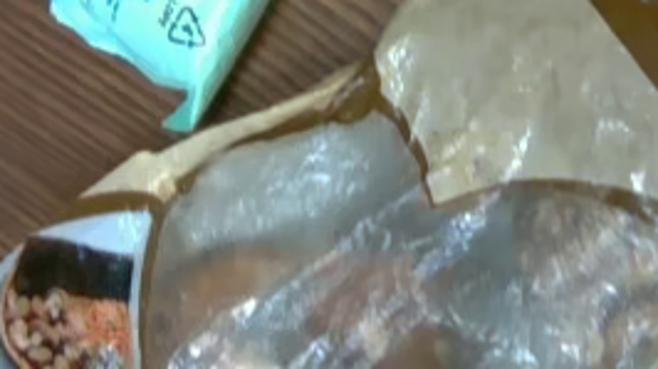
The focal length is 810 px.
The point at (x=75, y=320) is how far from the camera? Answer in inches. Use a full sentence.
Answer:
The distance from the camera to the point at (x=75, y=320) is 8.3 in.
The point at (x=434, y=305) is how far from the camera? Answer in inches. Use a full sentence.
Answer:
The distance from the camera to the point at (x=434, y=305) is 6.7 in.
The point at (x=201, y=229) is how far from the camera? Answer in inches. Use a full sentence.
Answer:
The distance from the camera to the point at (x=201, y=229) is 7.8 in.
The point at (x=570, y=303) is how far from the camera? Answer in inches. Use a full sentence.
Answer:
The distance from the camera to the point at (x=570, y=303) is 6.2 in.
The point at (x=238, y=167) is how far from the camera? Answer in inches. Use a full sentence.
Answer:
The distance from the camera to the point at (x=238, y=167) is 7.8 in.
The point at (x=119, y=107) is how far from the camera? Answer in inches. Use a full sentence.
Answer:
The distance from the camera to the point at (x=119, y=107) is 8.7 in.
